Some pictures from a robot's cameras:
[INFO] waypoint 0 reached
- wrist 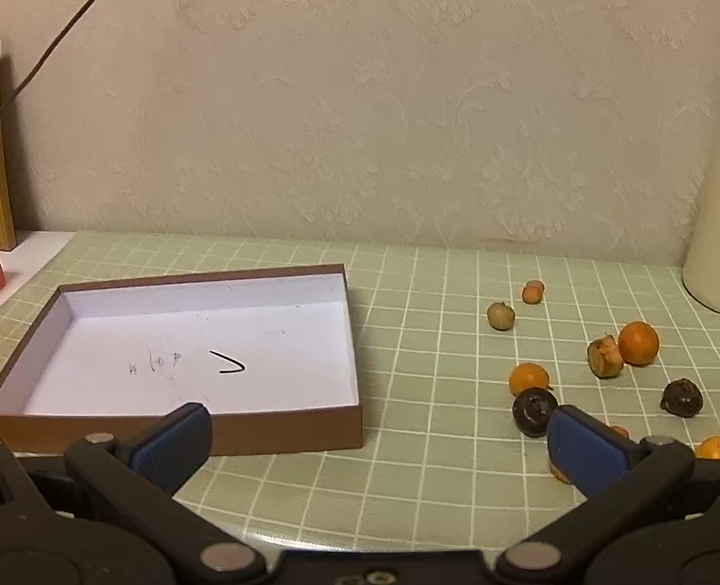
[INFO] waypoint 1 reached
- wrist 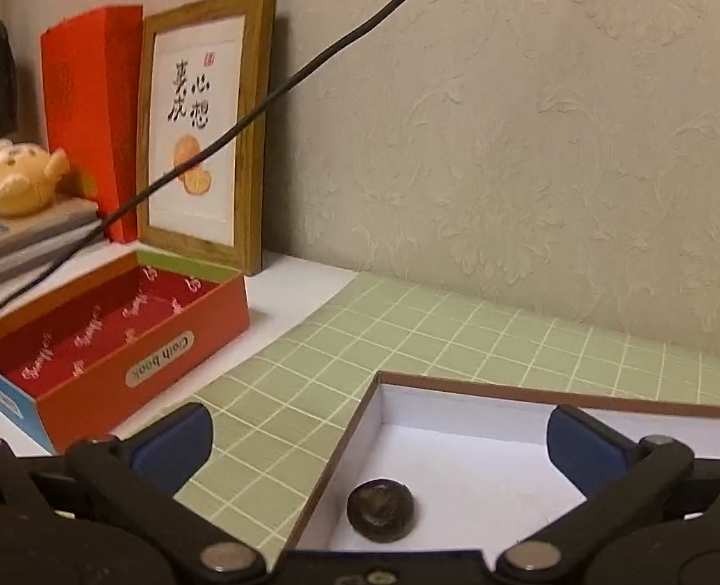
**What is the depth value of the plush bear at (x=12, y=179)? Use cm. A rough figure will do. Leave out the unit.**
64

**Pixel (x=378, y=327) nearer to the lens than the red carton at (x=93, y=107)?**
yes

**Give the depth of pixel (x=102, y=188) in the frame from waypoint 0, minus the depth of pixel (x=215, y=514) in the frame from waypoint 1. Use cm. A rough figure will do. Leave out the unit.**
43

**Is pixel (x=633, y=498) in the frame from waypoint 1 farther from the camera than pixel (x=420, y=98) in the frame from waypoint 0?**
no

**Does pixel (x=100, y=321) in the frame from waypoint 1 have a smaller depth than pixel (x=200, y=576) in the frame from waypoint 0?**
no

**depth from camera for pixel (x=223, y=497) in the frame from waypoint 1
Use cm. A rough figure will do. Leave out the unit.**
30

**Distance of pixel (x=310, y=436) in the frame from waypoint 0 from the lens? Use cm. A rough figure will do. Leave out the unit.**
37

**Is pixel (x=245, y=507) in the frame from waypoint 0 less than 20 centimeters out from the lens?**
no

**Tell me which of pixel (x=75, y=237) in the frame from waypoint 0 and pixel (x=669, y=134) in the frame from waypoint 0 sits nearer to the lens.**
pixel (x=669, y=134) in the frame from waypoint 0

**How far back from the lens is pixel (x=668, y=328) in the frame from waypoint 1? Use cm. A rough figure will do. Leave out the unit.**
45

